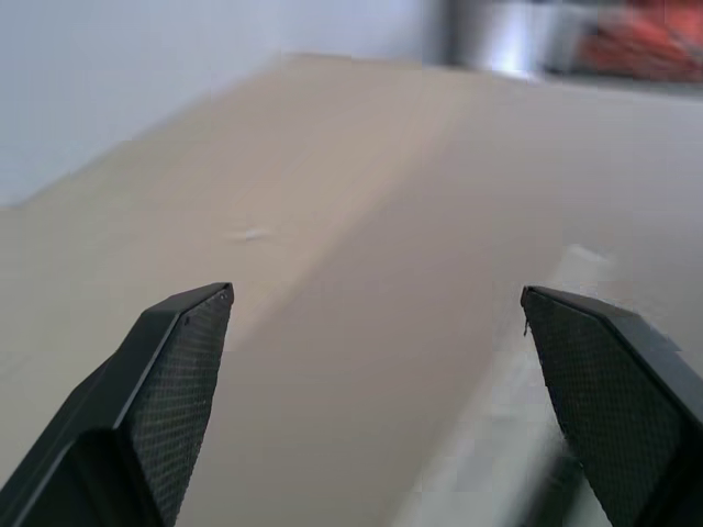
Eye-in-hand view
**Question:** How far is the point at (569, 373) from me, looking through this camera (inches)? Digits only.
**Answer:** 3.3

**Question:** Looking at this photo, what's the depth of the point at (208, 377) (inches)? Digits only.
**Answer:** 3.4

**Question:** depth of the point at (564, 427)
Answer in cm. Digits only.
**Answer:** 8.6

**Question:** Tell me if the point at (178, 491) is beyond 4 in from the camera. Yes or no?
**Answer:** no

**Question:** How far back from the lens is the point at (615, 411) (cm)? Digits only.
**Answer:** 7.0

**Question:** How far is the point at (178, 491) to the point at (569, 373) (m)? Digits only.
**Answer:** 0.074

